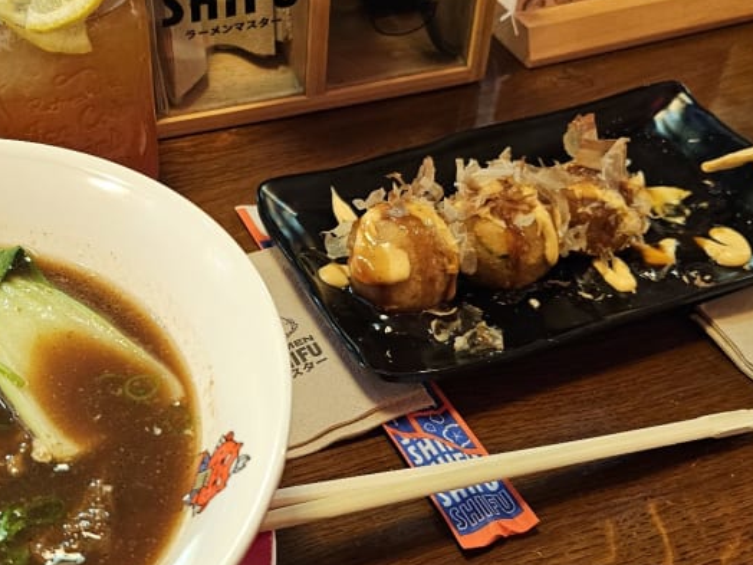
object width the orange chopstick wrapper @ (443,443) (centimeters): 3
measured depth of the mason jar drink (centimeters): 55
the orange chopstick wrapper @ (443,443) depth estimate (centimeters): 52
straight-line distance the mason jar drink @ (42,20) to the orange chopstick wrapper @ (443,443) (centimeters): 23
